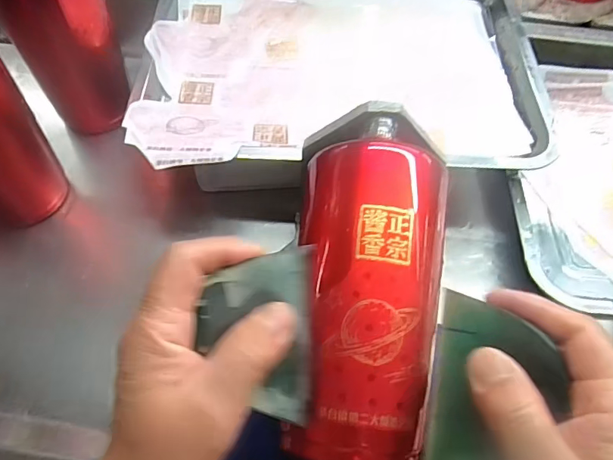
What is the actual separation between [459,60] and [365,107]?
0.670ft

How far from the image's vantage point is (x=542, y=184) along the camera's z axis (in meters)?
0.49

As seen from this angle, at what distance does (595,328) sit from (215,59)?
37.2 cm

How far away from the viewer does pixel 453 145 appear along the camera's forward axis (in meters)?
0.39

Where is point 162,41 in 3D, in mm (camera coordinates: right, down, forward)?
(-134, -174, 427)

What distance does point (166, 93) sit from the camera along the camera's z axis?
401 mm

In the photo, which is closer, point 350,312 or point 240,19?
point 350,312

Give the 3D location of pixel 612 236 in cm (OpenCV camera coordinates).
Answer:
(31.1, 0.7, 48.4)

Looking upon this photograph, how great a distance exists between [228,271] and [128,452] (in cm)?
8.5

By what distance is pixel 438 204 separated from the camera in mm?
269

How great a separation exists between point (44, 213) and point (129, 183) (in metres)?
0.08

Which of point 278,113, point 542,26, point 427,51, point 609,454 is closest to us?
point 609,454

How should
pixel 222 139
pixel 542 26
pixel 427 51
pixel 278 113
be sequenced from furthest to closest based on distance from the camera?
pixel 542 26 → pixel 427 51 → pixel 278 113 → pixel 222 139

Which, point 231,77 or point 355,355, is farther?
point 231,77

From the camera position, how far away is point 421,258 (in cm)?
25.7

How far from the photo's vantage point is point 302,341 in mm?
219

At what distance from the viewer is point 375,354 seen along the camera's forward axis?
0.22 metres

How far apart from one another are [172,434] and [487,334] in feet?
0.47

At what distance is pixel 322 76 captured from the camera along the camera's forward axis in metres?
0.43

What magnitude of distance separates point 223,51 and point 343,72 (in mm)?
116

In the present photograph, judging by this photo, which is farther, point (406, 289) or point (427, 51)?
point (427, 51)

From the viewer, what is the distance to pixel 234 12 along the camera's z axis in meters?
0.47

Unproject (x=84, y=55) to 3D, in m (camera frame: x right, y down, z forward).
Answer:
(-0.187, -0.146, 0.383)
